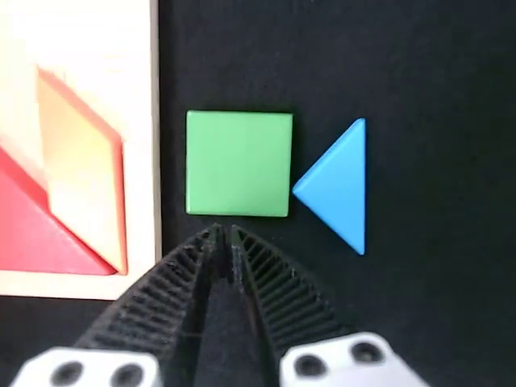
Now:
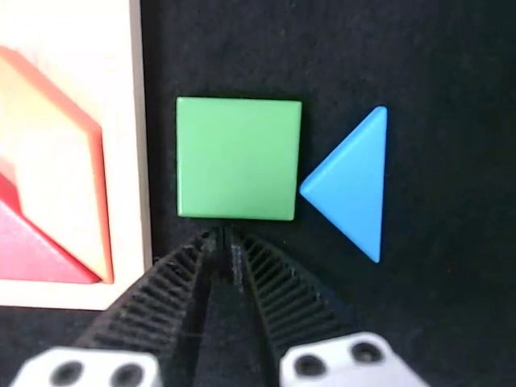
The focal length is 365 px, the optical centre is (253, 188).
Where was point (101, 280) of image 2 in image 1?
[117, 271]
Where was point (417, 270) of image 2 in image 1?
[399, 264]
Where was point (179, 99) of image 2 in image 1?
[188, 113]
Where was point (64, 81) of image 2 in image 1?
[89, 98]
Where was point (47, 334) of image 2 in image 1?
[64, 327]
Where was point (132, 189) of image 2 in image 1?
[147, 189]
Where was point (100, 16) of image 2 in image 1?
[123, 43]
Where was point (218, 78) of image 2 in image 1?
[221, 95]
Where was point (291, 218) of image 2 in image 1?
[285, 214]
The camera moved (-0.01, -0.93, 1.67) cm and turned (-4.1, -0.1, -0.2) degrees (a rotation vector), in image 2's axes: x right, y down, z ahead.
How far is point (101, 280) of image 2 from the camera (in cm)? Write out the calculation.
Same point in image 1: (117, 271)
Lens distortion: small
Without the rotation = (117, 271) rotated by (4.1, 0.1, 0.2) degrees = (119, 243)
Disparity in y = 243 - 280 = -37 px
Pixels from centre = 243 - 188 = 55 px
Depth = (focal length · move down - pixels from centre · move ahead) / disparity = (365 · (-0.93) - 55 · 1.67) / (-37) = (-339.45 - 91.85) / (-37) = -431.3 / (-37) = 11.7 cm
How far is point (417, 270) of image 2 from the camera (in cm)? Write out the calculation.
Same point in image 1: (399, 264)
Lens distortion: small
Without the rotation = (399, 264) rotated by (4.1, 0.1, 0.2) degrees = (398, 238)
Disparity in y = 238 - 270 = -32 px
Pixels from centre = 238 - 188 = 50 px
Depth = (focal length · move down - pixels from centre · move ahead) / disparity = (365 · (-0.93) - 50 · 1.67) / (-32) = (-339.45 - 83.5) / (-32) = -422.95 / (-32) = 13.2 cm
